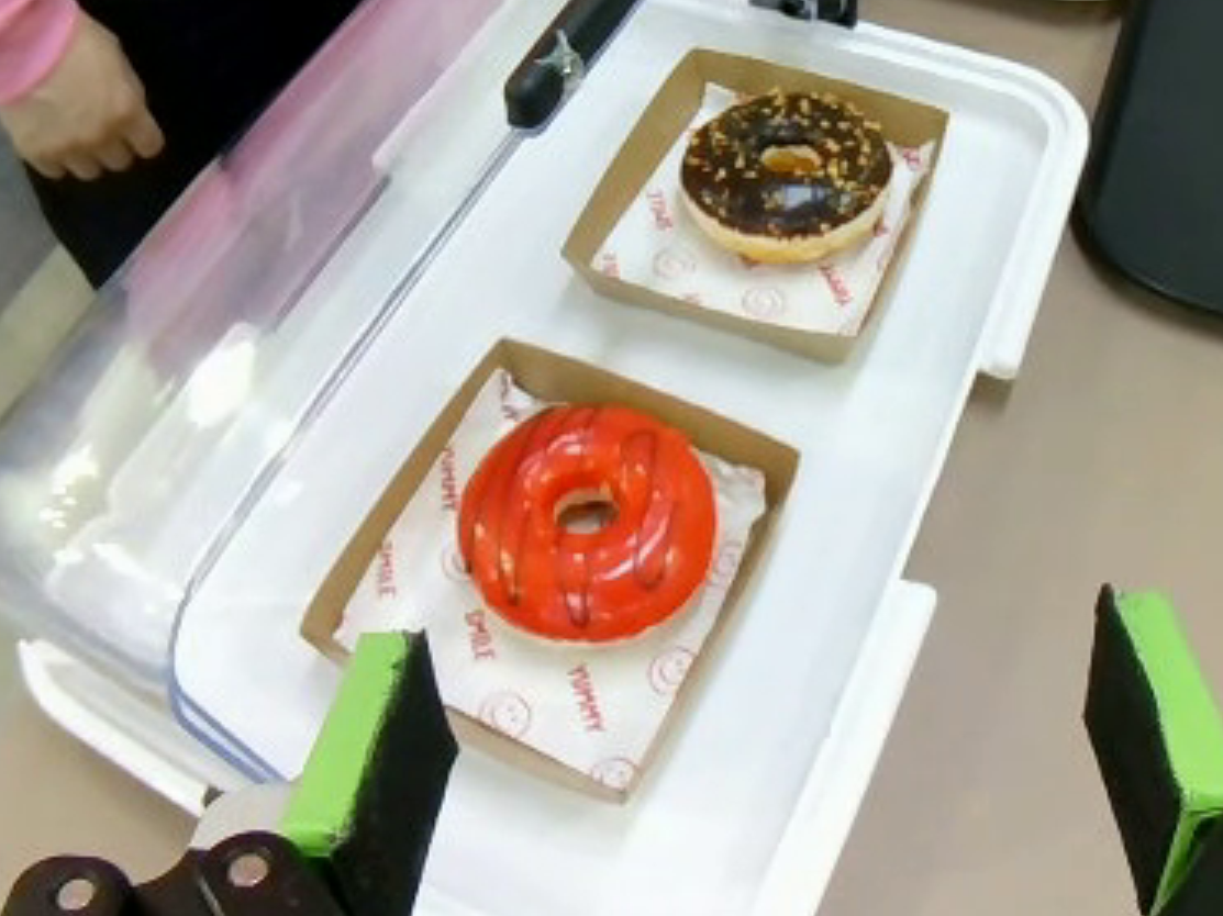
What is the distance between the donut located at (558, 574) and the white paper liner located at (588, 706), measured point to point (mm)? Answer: Around 50 millimeters.
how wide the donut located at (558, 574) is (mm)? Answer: Around 90 millimeters.
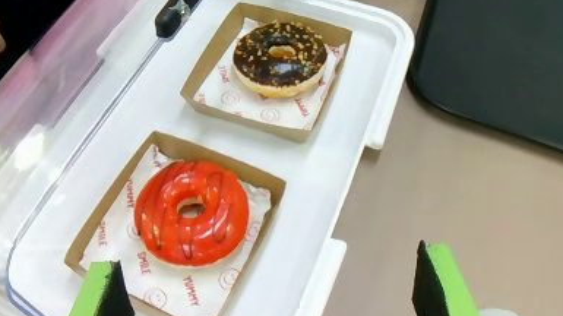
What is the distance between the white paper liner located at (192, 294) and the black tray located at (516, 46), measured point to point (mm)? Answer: Around 460 millimeters.
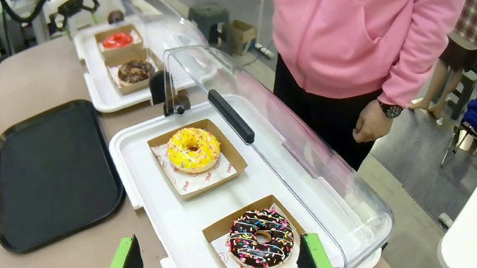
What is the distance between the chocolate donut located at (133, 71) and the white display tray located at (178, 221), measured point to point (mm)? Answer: Around 418 millimeters.
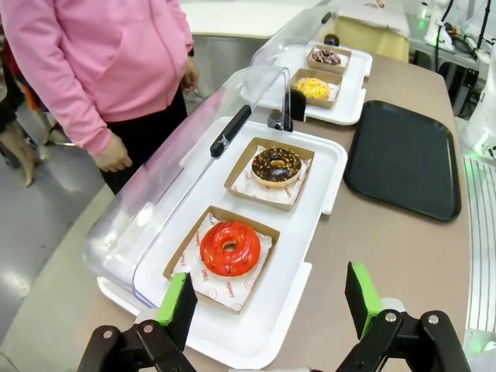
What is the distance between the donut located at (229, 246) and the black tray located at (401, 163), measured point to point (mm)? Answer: Around 416 millimeters.
